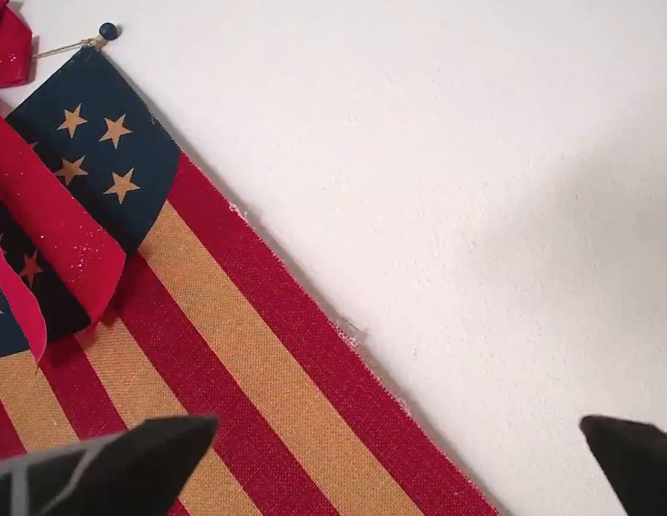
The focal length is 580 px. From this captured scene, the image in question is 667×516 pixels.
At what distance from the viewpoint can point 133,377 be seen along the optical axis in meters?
0.513

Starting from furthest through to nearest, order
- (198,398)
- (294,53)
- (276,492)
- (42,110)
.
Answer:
(42,110), (294,53), (198,398), (276,492)

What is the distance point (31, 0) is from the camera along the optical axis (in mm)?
712

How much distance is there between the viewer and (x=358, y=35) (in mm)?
575

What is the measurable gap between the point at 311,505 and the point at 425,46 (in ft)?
1.410

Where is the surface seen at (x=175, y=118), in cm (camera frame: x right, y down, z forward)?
(-16.3, -14.3, 59.8)

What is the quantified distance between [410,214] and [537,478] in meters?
0.242

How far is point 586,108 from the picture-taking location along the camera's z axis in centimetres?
49.5

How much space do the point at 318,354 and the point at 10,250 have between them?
0.343m

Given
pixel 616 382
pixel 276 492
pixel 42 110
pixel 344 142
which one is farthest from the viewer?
pixel 42 110

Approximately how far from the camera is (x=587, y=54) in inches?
20.08

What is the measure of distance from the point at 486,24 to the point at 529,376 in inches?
13.34

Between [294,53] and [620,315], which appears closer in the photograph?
[620,315]

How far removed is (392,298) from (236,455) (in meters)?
0.183

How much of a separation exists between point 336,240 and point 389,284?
0.209 feet

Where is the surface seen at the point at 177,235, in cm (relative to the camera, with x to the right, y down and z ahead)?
(-14.6, -2.2, 54.8)

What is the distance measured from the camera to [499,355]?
0.451m

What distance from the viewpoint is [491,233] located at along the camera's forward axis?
0.483 metres

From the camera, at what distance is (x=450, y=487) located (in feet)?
1.386

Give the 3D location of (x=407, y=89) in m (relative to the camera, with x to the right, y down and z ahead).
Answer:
(0.069, -0.161, 0.544)

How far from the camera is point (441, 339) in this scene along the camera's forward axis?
1.532 feet

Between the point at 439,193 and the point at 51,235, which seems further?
the point at 51,235

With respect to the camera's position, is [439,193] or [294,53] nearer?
[439,193]
